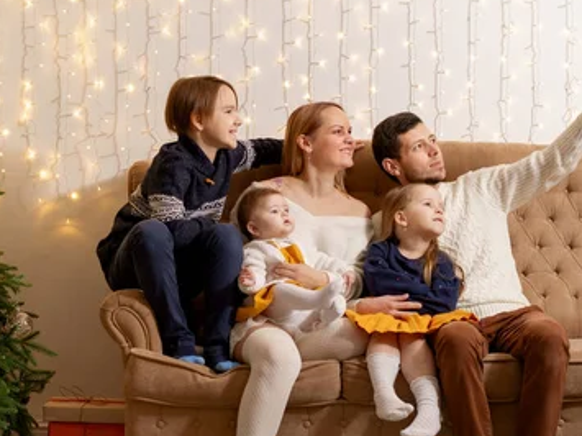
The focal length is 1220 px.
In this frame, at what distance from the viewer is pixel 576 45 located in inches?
153

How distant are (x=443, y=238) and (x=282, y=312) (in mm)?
561

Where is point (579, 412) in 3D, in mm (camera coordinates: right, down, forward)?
(716, 482, 3019)

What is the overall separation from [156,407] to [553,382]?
971 mm

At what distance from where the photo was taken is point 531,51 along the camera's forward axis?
12.7ft

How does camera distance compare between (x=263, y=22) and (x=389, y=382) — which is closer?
(x=389, y=382)

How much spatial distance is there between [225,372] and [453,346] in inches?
22.2

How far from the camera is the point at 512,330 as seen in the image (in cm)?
308

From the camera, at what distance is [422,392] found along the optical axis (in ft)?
9.68

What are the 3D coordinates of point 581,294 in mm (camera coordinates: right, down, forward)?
(845, 222, 3555)

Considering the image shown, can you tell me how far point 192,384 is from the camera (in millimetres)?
2985

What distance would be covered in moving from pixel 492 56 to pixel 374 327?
1.23 meters

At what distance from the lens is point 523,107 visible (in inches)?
153

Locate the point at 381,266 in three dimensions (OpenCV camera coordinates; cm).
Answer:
(24, 13, 323)

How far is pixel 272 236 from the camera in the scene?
3318 millimetres

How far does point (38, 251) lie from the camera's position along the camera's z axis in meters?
3.86

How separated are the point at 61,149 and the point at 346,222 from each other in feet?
3.30

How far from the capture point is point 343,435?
9.91 feet

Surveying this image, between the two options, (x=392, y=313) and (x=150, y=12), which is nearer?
(x=392, y=313)

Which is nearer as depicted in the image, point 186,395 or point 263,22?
point 186,395

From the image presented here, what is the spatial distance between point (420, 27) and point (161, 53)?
0.82m
